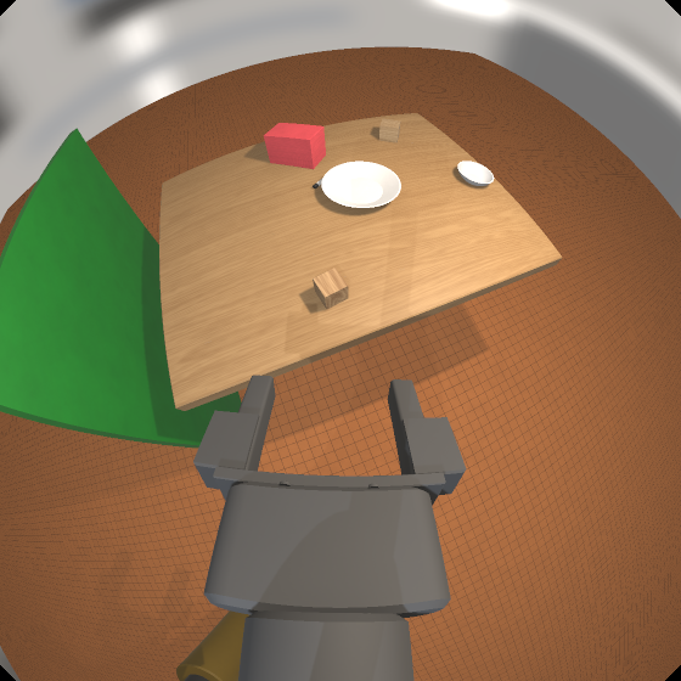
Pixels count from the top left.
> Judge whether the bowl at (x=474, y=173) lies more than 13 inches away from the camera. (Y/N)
Y
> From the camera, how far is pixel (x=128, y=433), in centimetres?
In this image, the depth of pixel (x=128, y=433) is roughly 35.9 centimetres.
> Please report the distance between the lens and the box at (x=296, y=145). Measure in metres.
The camera is separated from the box at (x=296, y=145) by 0.478 metres.
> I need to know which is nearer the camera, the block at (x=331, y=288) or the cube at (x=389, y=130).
Of the cube at (x=389, y=130) and the block at (x=331, y=288), the one nearer the lens is the block.
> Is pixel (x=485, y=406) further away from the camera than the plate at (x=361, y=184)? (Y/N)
Y
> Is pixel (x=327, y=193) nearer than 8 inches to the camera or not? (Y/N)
N
